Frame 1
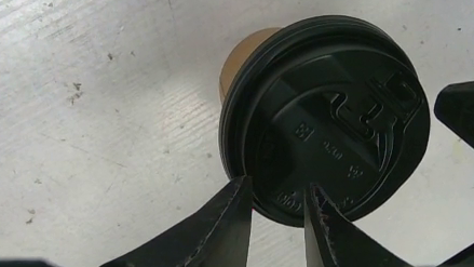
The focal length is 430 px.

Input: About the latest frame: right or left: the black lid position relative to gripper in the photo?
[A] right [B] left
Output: [A]
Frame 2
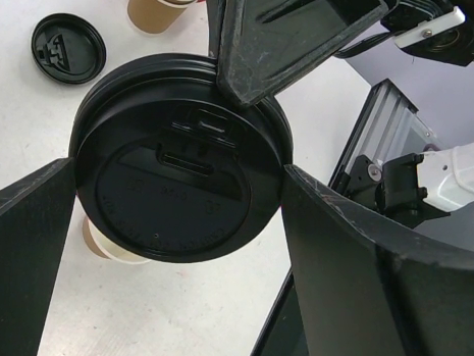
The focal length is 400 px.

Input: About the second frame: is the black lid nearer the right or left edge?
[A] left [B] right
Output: [A]
